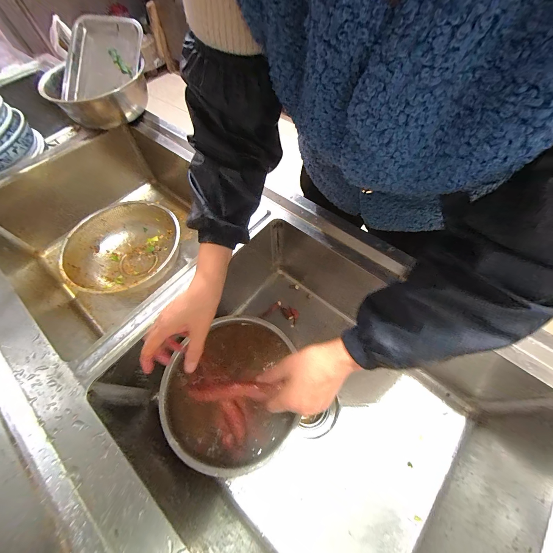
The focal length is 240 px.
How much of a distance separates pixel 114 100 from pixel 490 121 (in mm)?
755

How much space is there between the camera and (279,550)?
1.232 feet

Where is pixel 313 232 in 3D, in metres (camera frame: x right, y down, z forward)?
(0.067, -0.079, 0.441)

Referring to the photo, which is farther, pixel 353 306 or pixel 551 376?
pixel 353 306

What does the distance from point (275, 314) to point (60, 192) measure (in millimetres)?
626

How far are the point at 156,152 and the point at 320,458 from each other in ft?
2.843

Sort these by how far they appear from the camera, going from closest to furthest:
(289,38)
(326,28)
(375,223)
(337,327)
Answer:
(326,28) → (289,38) → (375,223) → (337,327)

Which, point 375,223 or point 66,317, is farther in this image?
point 66,317

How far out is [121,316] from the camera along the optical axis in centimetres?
57.3

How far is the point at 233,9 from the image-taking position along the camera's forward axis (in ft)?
0.671

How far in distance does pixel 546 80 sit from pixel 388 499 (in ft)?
1.794

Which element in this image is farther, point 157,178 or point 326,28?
point 157,178

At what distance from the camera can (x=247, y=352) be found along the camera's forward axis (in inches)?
18.70

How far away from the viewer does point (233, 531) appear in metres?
0.372

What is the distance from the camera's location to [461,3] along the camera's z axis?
11.6cm

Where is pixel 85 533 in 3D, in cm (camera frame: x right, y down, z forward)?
(-20.0, 26.9, 25.6)

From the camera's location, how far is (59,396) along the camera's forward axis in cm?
32.5

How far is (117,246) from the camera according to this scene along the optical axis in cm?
66.8

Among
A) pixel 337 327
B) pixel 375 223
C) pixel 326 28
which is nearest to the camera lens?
pixel 326 28

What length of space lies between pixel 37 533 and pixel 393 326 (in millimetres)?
418

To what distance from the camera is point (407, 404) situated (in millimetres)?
475

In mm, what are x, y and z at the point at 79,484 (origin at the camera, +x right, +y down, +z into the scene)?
(-222, 235, 276)

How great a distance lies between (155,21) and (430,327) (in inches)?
100.35
